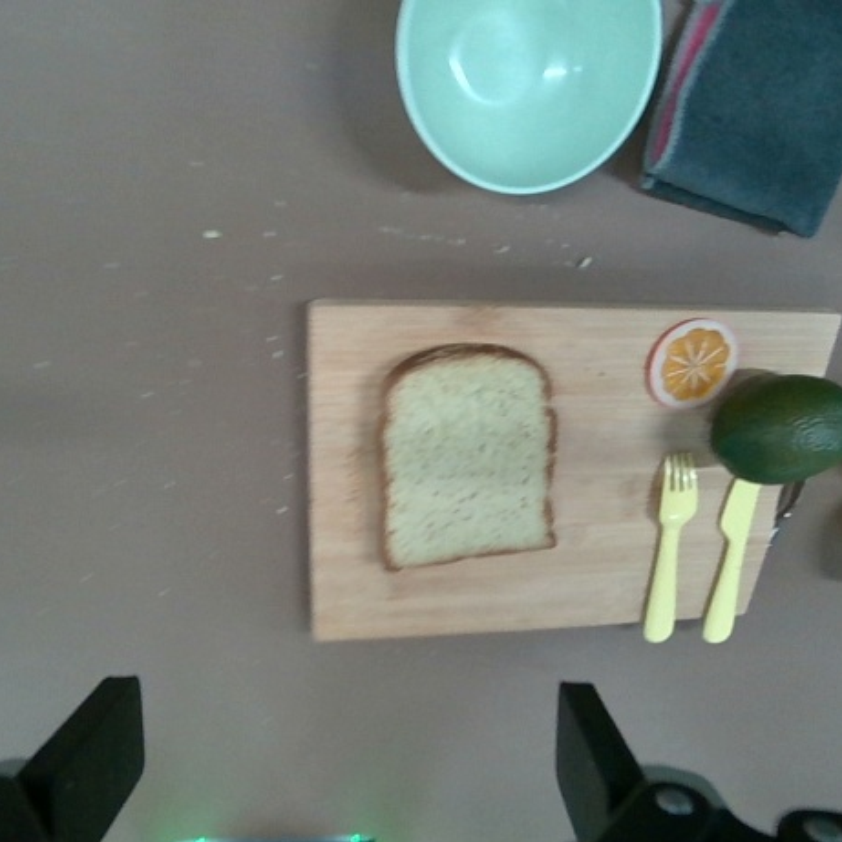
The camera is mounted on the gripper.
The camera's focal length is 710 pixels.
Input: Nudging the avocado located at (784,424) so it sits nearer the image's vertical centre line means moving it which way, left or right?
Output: left
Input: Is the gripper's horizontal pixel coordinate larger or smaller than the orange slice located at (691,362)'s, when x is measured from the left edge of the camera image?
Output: smaller
